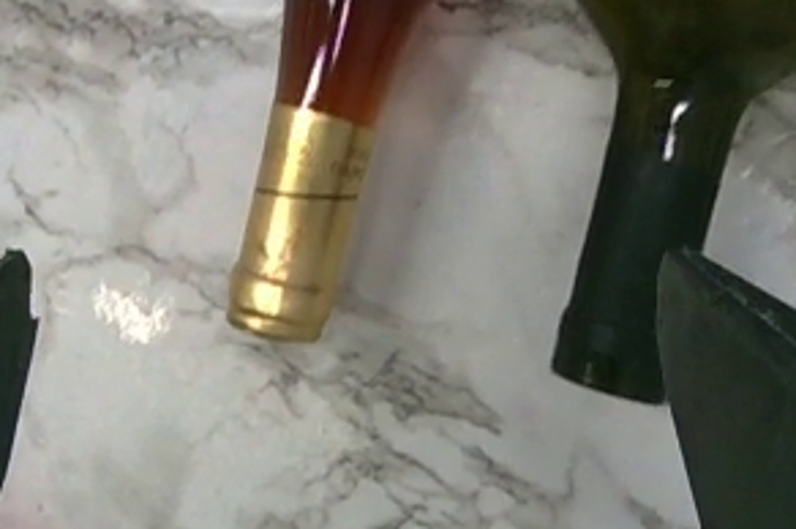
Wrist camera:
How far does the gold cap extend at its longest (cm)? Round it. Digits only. 6
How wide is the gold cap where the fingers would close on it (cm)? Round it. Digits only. 3
